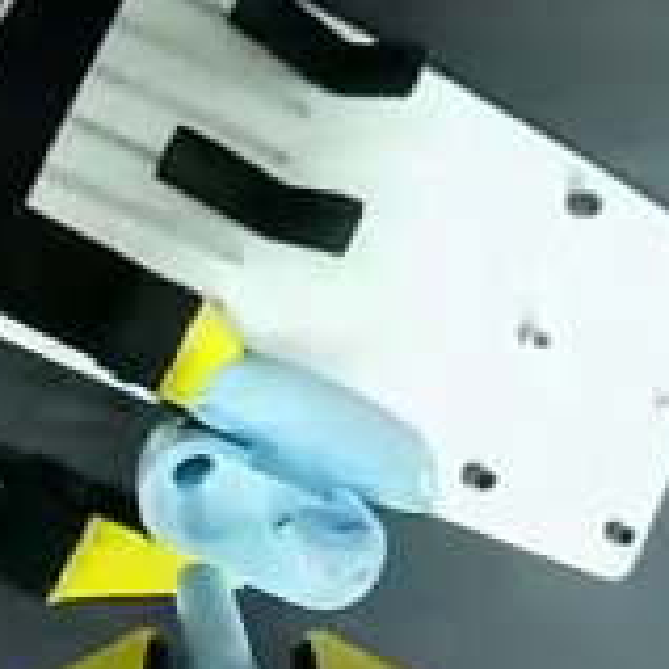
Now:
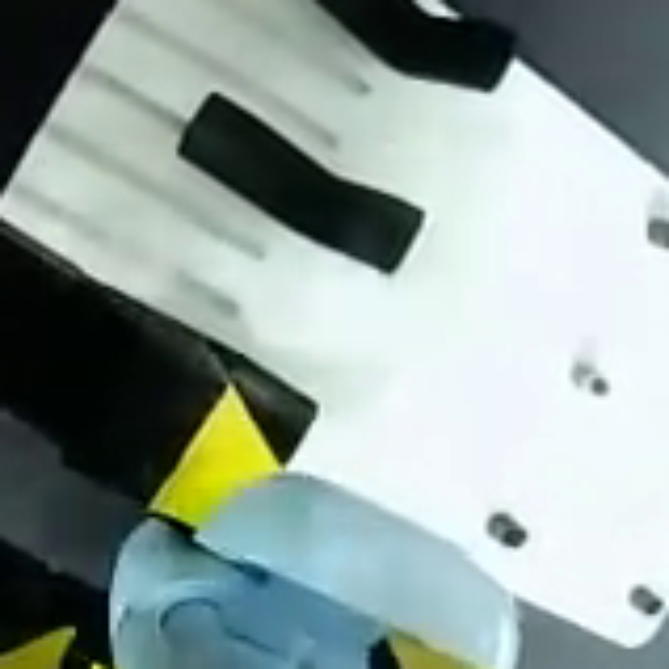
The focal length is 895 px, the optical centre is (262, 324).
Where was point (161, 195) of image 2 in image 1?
[147, 217]
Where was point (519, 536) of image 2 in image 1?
[490, 481]
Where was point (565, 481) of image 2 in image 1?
[527, 428]
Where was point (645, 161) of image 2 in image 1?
[559, 144]
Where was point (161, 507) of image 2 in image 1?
[170, 379]
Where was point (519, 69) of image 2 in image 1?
[432, 78]
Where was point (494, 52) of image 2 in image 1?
[410, 67]
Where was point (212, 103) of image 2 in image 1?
[180, 134]
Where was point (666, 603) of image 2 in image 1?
[640, 535]
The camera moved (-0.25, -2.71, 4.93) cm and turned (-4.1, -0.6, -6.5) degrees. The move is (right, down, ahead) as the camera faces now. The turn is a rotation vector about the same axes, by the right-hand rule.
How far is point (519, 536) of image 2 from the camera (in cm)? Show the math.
In image 1: (490, 481)
Lens distortion: too large to triangulate
Depth ≈ 29.5 cm
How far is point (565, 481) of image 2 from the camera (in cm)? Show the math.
In image 1: (527, 428)
Lens distortion: too large to triangulate
Depth ≈ 30.7 cm
